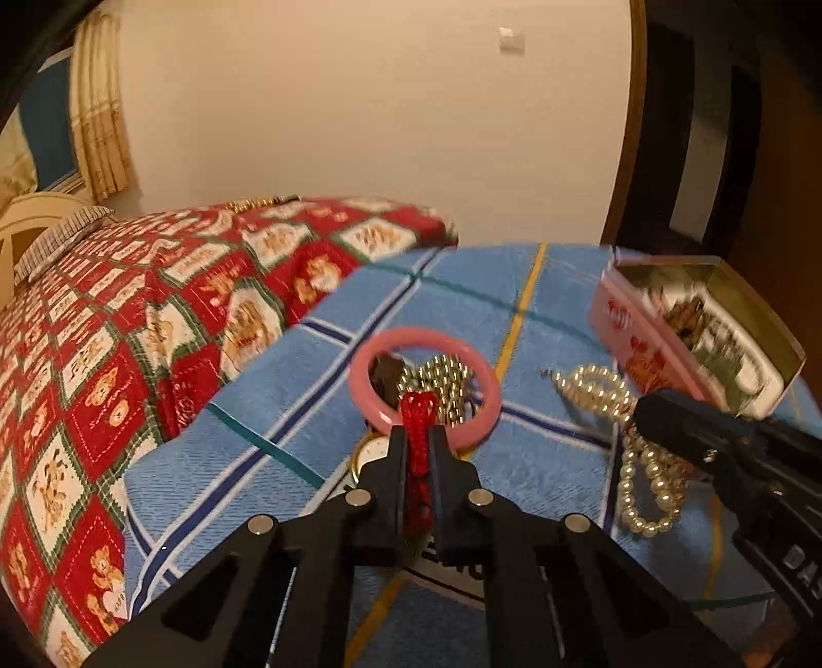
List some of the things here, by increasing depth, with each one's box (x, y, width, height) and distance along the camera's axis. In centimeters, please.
1. pearl necklace: [551, 364, 136, 174], 13.4 cm
2. gold round watch: [349, 429, 40, 56], 13.5 cm
3. pink ring: [349, 327, 152, 125], 14.2 cm

